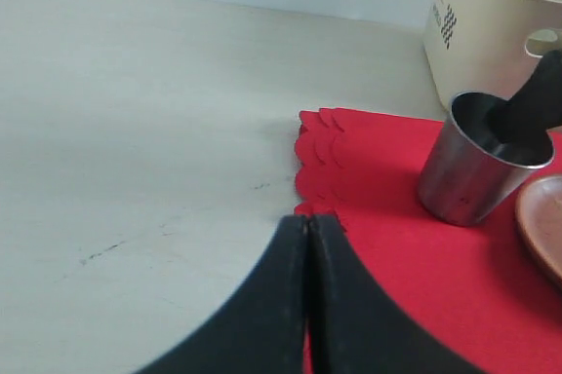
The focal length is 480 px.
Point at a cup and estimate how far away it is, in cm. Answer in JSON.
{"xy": [472, 170], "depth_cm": 31.8}
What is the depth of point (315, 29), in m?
0.619
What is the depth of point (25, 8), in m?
0.565
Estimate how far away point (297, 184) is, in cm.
36.5
